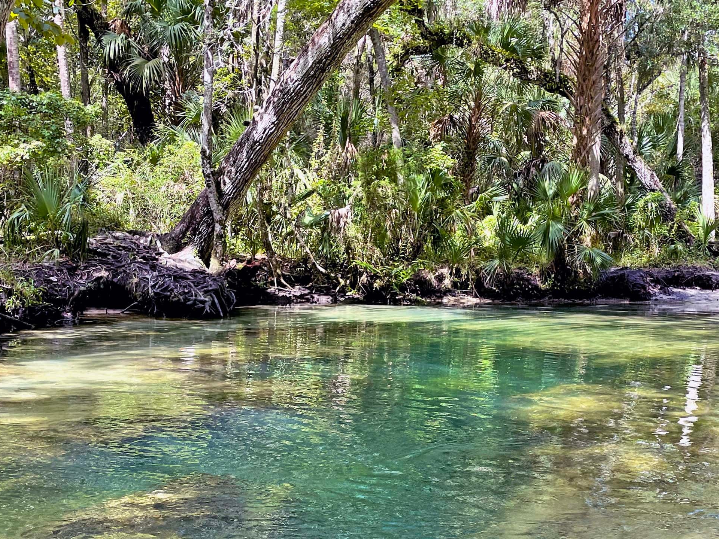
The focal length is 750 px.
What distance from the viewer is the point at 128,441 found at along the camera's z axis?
431cm

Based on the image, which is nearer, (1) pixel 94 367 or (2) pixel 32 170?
(1) pixel 94 367

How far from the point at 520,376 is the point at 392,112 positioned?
9964 mm

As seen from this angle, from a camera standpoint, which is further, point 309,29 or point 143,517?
point 309,29

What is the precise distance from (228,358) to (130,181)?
7.84m

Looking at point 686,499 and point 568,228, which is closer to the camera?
point 686,499

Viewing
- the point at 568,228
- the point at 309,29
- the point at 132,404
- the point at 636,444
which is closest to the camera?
the point at 636,444

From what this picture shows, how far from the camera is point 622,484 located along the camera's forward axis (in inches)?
141

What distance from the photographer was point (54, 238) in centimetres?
1183

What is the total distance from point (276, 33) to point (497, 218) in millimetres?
5933

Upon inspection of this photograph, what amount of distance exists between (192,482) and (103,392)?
2.31m

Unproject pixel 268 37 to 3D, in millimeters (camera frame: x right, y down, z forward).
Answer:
(-1935, -4958, 16049)

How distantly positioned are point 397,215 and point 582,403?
9.72m

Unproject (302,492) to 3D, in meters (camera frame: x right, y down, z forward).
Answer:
(-0.27, 1.05, 3.53)

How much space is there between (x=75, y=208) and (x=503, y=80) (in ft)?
39.4

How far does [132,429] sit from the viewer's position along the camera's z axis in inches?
181

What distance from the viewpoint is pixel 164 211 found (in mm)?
14503

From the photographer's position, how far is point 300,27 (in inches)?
763

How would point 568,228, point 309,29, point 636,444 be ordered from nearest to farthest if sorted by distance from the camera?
1. point 636,444
2. point 568,228
3. point 309,29

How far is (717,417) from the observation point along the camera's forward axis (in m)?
4.98

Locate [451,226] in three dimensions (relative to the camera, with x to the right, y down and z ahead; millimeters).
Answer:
(1852, -867, 14979)

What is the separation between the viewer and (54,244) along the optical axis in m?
11.8

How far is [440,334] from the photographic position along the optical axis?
9827 millimetres
